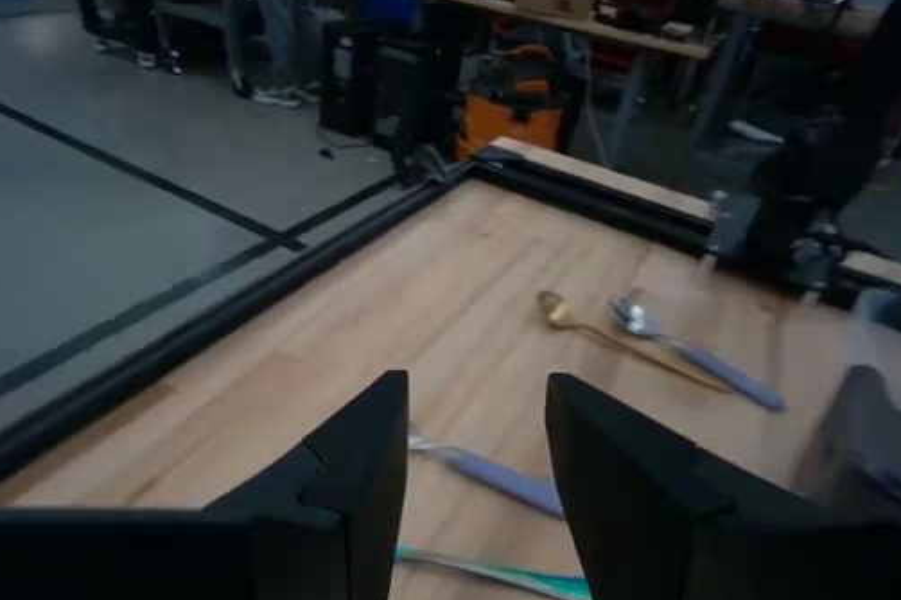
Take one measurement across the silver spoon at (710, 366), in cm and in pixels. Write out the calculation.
Physical span ~ 16.8 cm
Edge pixels: (610, 303), (782, 411)
Span in the image = sqrt((782 - 610)**2 + (411 - 303)**2) = 203 px
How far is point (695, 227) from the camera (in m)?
0.71
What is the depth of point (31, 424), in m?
0.34
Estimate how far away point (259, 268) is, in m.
2.05
